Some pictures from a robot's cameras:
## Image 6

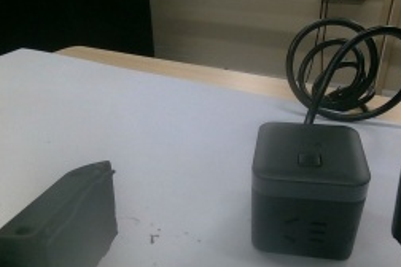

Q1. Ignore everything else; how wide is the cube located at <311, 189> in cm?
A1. 5.7 centimeters

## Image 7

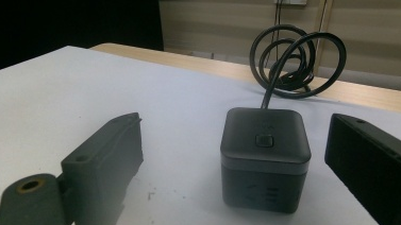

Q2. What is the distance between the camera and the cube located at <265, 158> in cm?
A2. 14.7 centimeters

